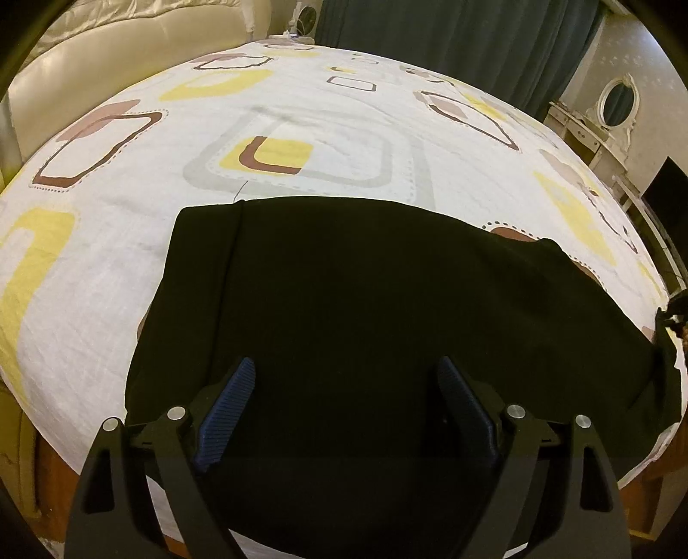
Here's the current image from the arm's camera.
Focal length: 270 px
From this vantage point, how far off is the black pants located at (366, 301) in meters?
0.133
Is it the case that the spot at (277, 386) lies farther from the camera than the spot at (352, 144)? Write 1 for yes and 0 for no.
0
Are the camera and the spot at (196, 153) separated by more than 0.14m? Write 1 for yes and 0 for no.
1
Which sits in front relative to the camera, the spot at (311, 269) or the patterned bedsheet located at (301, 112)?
spot at (311, 269)
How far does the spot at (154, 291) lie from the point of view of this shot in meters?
0.132
